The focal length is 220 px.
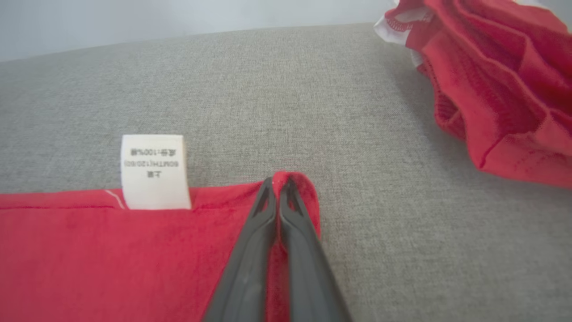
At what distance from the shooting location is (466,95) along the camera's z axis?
0.319 feet

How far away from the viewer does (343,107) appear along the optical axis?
0.465 ft

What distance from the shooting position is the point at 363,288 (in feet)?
0.283

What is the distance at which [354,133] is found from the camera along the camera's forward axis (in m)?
0.128

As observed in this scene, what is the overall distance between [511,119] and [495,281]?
6.5 centimetres

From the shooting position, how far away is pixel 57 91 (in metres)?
0.173

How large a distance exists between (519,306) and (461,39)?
0.376 feet

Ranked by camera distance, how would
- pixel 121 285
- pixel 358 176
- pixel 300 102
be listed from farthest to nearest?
pixel 300 102, pixel 358 176, pixel 121 285

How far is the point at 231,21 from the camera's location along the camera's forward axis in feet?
1.173

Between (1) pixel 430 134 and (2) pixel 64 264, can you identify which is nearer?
(2) pixel 64 264

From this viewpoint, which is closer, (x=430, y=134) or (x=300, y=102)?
(x=430, y=134)

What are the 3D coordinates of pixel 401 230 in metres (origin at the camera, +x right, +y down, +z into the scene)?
(0.051, 0.023, 0.097)

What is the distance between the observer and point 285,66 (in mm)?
172

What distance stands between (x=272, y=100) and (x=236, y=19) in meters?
0.303

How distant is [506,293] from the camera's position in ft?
0.272

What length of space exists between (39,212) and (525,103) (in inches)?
8.70

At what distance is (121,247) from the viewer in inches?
3.72

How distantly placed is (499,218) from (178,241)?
5.77 inches

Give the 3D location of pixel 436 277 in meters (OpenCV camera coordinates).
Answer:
(0.060, 0.040, 0.087)

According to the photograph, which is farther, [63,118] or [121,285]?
[63,118]

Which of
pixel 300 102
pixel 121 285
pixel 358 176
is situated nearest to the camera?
pixel 121 285

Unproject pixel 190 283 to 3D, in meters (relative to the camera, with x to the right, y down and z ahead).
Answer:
(-0.039, 0.042, 0.087)

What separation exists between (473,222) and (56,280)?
18.4 centimetres
